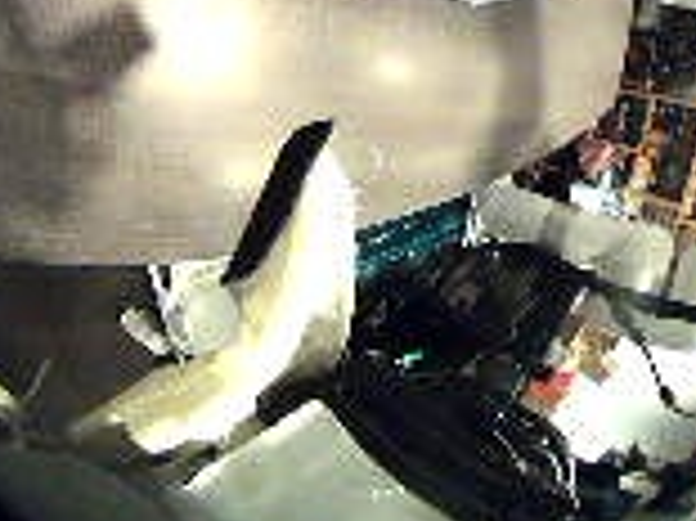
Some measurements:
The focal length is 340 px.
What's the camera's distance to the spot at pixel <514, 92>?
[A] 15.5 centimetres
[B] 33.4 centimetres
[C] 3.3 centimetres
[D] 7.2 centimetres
B
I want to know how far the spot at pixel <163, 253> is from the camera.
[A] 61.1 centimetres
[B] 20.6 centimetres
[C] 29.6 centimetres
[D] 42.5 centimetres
B
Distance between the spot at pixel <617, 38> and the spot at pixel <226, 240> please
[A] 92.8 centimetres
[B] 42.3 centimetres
A
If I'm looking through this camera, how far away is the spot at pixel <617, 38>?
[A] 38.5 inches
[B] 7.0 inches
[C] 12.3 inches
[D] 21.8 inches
D
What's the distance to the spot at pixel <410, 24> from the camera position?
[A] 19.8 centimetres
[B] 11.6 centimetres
A
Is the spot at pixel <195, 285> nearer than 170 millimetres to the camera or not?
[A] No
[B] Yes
A
